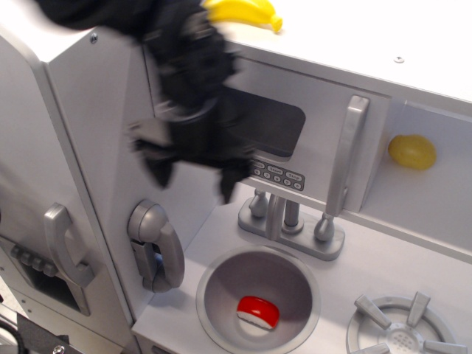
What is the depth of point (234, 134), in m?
0.346
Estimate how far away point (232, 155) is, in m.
0.348
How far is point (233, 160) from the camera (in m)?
0.348
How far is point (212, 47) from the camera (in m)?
0.266
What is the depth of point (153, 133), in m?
0.348
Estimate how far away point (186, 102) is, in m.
0.290
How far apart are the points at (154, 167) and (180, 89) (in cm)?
10.6
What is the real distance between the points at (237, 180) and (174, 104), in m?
0.089
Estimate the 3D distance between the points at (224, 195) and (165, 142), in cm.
7.2
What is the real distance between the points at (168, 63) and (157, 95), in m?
0.037
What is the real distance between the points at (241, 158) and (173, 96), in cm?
8.5
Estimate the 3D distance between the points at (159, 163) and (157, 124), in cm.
3.5
